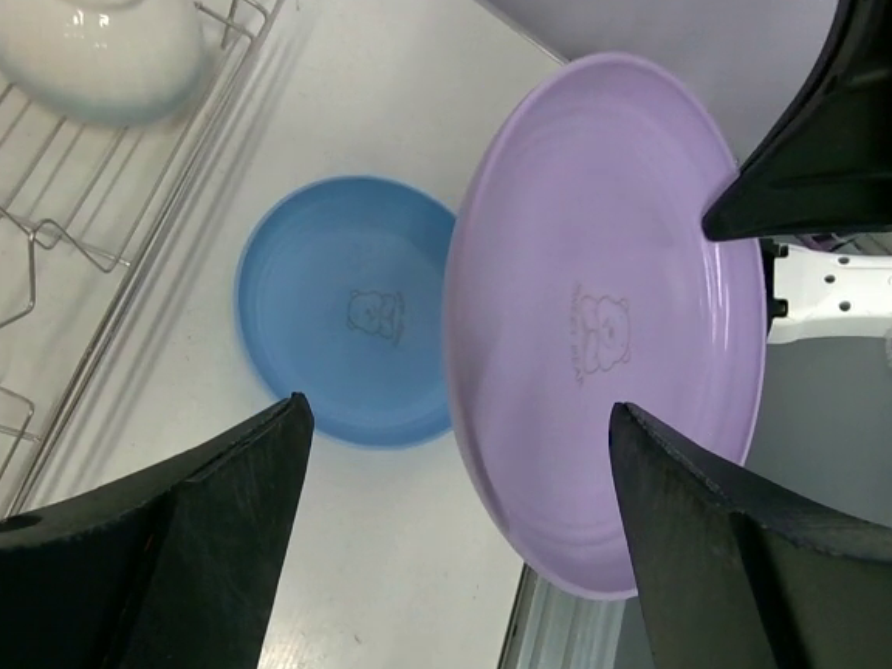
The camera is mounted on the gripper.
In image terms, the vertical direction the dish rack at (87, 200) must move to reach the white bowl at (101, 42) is up.
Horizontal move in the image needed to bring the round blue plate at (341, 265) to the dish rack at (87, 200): left.
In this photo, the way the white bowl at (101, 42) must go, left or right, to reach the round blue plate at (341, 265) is right.
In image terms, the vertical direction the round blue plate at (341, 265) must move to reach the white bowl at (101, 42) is up.
